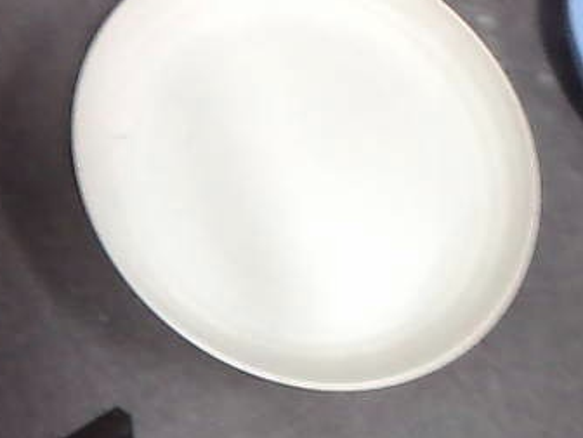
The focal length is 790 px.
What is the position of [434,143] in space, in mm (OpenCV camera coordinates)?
(69, -36, 374)

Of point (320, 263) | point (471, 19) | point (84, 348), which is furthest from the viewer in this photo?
point (471, 19)

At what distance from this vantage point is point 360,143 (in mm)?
364

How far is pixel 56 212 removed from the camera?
32.4cm

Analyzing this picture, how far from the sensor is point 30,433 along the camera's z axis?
29.5 centimetres

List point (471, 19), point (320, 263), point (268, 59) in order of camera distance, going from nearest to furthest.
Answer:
point (320, 263) < point (268, 59) < point (471, 19)

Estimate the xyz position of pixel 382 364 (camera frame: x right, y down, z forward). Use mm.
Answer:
(37, 59, 319)

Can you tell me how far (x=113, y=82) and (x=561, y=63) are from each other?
0.767 ft

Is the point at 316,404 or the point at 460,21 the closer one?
the point at 316,404

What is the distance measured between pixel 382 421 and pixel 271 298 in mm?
70

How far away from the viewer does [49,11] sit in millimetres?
351

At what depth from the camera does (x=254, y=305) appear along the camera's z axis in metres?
0.325

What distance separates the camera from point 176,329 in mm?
294

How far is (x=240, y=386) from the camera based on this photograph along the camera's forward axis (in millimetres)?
318

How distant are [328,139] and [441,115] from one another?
60mm

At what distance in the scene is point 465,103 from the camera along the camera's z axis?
0.377 metres

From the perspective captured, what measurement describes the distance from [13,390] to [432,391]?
167 millimetres

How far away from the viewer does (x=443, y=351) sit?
32.2 cm

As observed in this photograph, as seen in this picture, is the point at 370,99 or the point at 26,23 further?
the point at 370,99

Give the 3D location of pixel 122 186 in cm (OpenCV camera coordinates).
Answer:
(-6.6, -1.3, 32.2)

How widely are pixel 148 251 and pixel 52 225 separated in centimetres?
3.9

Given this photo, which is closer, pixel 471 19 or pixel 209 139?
pixel 209 139

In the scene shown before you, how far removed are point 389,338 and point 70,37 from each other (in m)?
0.186
